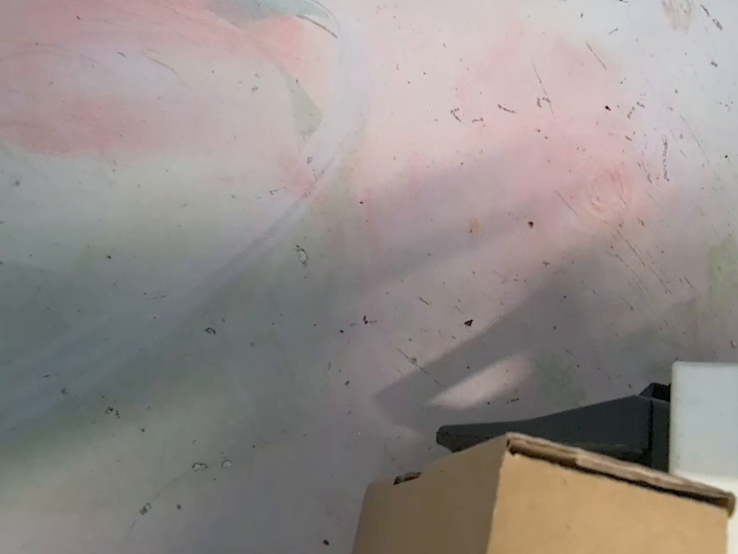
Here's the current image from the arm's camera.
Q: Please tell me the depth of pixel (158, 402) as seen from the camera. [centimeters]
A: about 23.3 centimetres
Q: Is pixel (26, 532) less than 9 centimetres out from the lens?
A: no
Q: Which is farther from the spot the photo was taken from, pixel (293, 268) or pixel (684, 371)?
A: pixel (293, 268)
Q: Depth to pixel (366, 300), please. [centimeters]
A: about 26.6 centimetres
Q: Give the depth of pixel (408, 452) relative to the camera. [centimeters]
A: about 24.9 centimetres
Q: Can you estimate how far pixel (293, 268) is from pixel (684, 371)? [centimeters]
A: about 17.0 centimetres
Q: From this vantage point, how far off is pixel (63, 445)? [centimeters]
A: about 22.2 centimetres
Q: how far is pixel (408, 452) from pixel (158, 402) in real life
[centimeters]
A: about 9.7 centimetres
